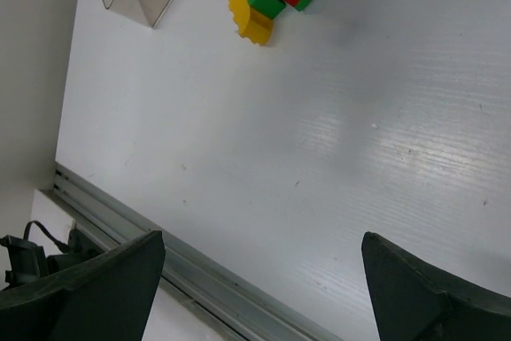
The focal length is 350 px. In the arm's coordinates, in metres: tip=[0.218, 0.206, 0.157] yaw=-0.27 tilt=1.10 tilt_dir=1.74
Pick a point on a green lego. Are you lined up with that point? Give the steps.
Green lego: pixel (264, 1)
Going straight down, the gripper lands at: (389, 232)
Gap right in the image ≈ -0.098 m
Gap up in the image ≈ 0.203 m
Image right, in the arm's axes = (cos(yaw), sin(yaw)) = (cos(-0.27), sin(-0.27)) = (0.964, -0.267)
Image up, in the arm's axes = (-sin(yaw), cos(yaw)) = (0.267, 0.964)
Move = gap right · image right + gap up · image up = -0.098 · (0.964, -0.267) + 0.203 · (0.267, 0.964) = (-0.040, 0.222) m
Goal = tip + move = (0.218, 0.206) + (-0.040, 0.222) = (0.178, 0.428) m
Length of the move = √((-0.040)² + 0.222²) = 0.226 m
Lined up (within 0.02 m)? 0.226 ≥ 0.02, so no
